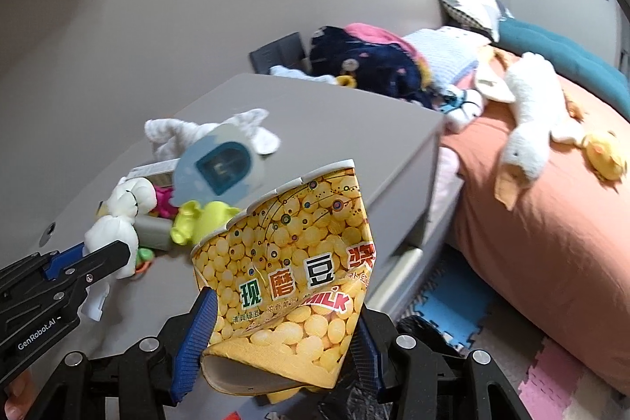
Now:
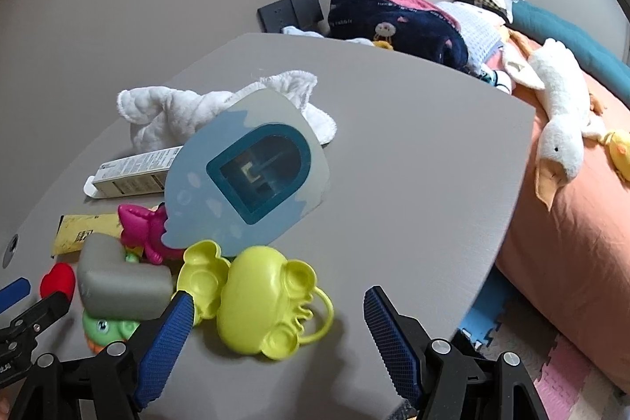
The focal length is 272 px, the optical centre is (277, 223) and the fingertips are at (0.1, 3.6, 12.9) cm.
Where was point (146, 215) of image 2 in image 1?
[163, 191]
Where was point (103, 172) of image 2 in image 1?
[134, 173]
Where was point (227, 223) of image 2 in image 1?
[205, 194]
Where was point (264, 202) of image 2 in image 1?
[226, 183]
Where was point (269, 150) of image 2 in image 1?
[230, 156]
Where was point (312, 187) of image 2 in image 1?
[253, 177]
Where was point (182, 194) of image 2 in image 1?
[181, 178]
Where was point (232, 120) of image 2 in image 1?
[208, 140]
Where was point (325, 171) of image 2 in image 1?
[261, 168]
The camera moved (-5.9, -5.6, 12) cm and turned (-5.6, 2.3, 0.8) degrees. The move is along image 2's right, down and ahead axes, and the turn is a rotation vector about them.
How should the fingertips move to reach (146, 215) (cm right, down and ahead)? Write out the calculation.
Same point in image 1: (163, 191)
Lens distortion: small
Without the rotation = (163, 191) rotated by (5.6, -2.3, -0.8) degrees = (147, 165)
Disparity in y = 165 - 215 = -50 px
Pixels from centre = 165 - 223 = -58 px
Depth = (focal length × move down - pixels from centre × move ahead) / disparity = (272 × (-5.6) - (-58) × 12) / (-50) = (-1523.2 - (-696)) / (-50) = -827.2 / (-50) = 16.5 cm
Right of the camera ≈ -8.7 cm
Down from the camera ≈ -0.5 cm
Offset = (right, down, depth) - fingertips = (-8.7, -0.5, 16.5) - (0.1, 3.6, 12.9) = (-8.8, -4.1, 3.6) cm
If I closed now, would that point be between the fingertips? no
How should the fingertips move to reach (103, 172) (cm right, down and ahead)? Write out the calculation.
Same point in image 1: (134, 173)
Lens distortion: large, but it mostly cancels out here
Without the rotation = (134, 173) rotated by (5.6, -2.3, -0.8) degrees = (115, 146)
Disparity in y = 146 - 172 = -26 px
Pixels from centre = 146 - 223 = -77 px
Depth = (focal length × move down - pixels from centre × move ahead) / disparity = (272 × (-5.6) - (-77) × 12) / (-26) = (-1523.2 - (-924)) / (-26) = -599.2 / (-26) = 23.0 cm
Right of the camera ≈ -17.6 cm
Down from the camera ≈ -5.1 cm
Offset = (right, down, depth) - fingertips = (-17.6, -5.1, 23.0) - (0.1, 3.6, 12.9) = (-17.7, -8.7, 10.1) cm
If I closed now, would that point be between the fingertips? no
